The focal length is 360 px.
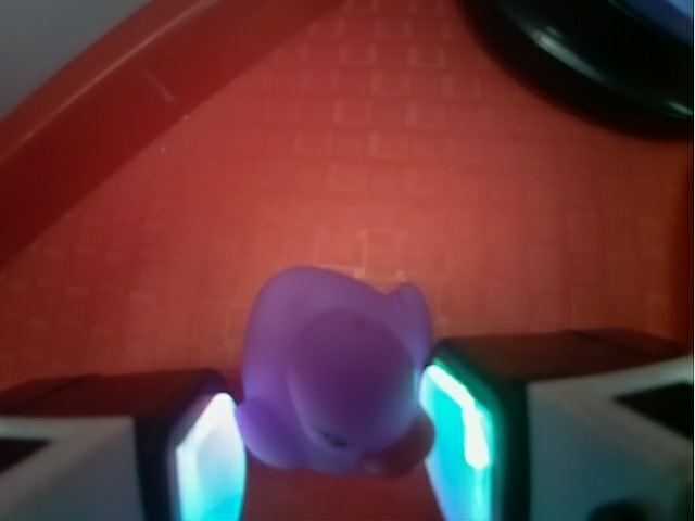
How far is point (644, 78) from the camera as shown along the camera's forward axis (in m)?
0.064

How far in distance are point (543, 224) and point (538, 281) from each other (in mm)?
12

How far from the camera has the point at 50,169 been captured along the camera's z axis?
0.074m

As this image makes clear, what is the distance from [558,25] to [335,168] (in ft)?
0.178

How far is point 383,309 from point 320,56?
0.063 m

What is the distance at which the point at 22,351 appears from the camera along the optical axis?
2.89 inches

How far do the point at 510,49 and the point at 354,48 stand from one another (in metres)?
0.037

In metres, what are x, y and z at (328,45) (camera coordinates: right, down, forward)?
(0.000, -0.054, 0.086)

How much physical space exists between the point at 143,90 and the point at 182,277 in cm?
4.2

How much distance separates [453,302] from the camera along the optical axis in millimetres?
70

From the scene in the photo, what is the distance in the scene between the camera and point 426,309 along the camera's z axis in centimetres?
7.0

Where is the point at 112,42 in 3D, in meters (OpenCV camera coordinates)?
(-0.047, -0.048, 0.072)

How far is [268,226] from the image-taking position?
0.076 meters

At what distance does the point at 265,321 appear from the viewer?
0.221 ft

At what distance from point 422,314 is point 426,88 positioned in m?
0.052

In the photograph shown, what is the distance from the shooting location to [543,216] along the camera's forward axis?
73 mm

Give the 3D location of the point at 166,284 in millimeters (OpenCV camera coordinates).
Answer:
(-34, 4, 75)

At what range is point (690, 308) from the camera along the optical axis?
6.6 centimetres
